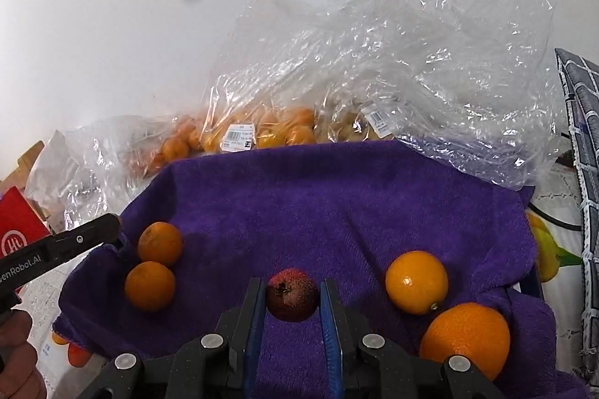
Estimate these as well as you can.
Q1. After rotating the frame by 180°, which direction from the red fruit @ (293, 295), left or right, would you look to find the oval orange fruit @ (472, 330)?
A1. left

Q2. If the oval orange fruit @ (472, 330) stays put and the red fruit @ (293, 295) is nudged sideways toward it, is the red fruit @ (293, 295) nudged right or left?
A2. right

